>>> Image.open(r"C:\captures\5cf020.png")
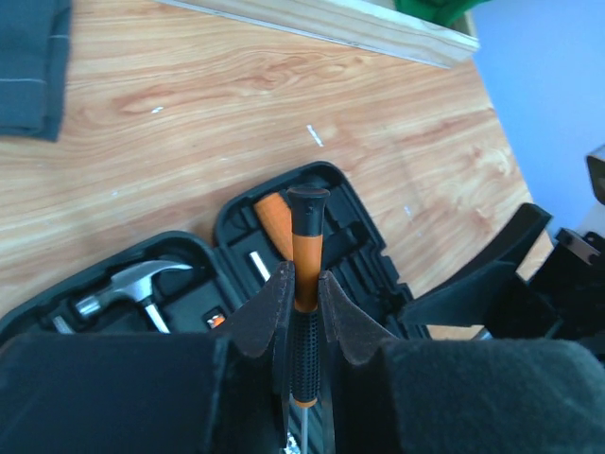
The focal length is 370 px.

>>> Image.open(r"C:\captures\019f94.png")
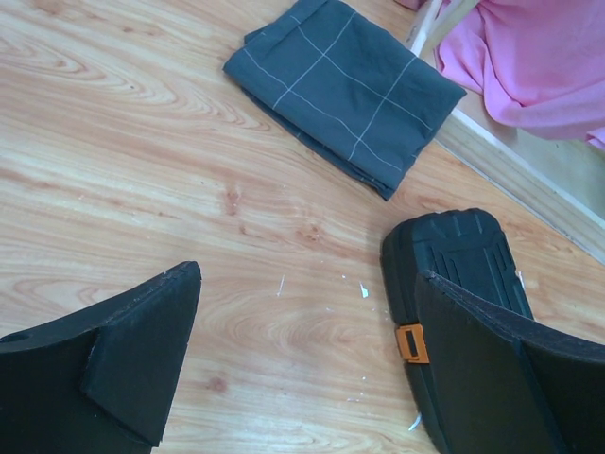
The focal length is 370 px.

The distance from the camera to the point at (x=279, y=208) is thirty-nine centimetres.
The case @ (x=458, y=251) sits thirty-eight centimetres from the camera.
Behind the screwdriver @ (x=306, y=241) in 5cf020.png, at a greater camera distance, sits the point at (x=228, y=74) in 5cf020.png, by twenty-one centimetres.
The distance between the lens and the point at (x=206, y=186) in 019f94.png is thirty-six centimetres.
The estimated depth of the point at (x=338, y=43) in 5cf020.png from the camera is forty-three centimetres.
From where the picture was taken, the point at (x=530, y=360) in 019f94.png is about seven centimetres away.
